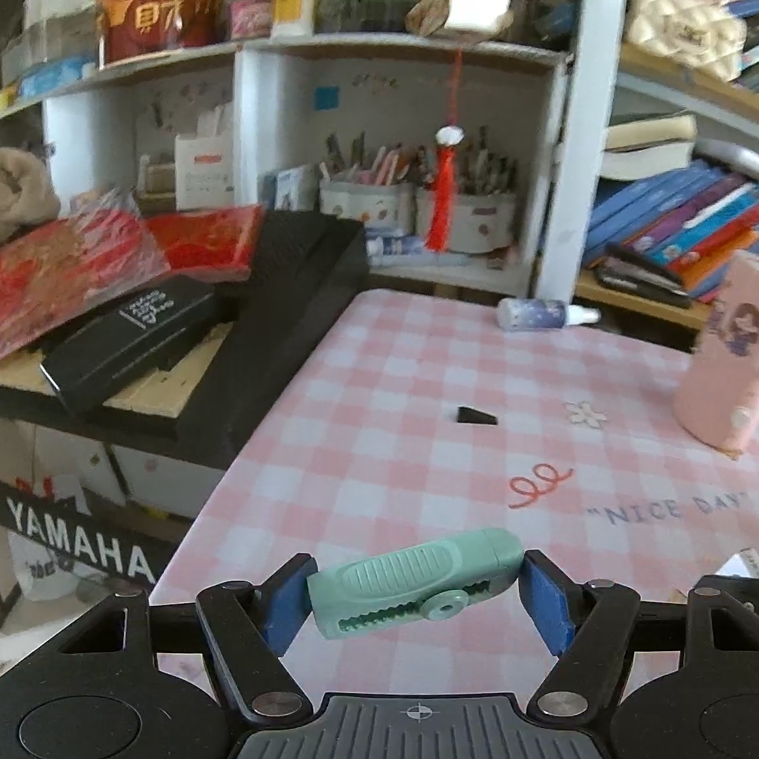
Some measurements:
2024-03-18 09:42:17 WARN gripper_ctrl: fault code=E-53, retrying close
Question: what is distance of the mint-green ribbed plastic correction-tape dispenser near x=420, y=591 to the camera
[metres]
Answer: Approx. 0.122m

Question: Can you estimate how wide the mint-green ribbed plastic correction-tape dispenser near x=420, y=591 actually is, in metres?
Answer: Approx. 0.021m

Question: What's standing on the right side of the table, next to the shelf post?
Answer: A pink cylindrical container with a cartoon girl on it stands on the right side of the table.

Question: Length of the mint-green ribbed plastic correction-tape dispenser near x=420, y=591 (longest side), in metres?
Answer: Approx. 0.058m

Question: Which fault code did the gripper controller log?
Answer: E-53

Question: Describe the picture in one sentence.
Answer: A gripper holds a mint-green plastic item above a pink checked tabletop, with cluttered shelves of books and pens behind it.

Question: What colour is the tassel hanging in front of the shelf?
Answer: The tassel is red.

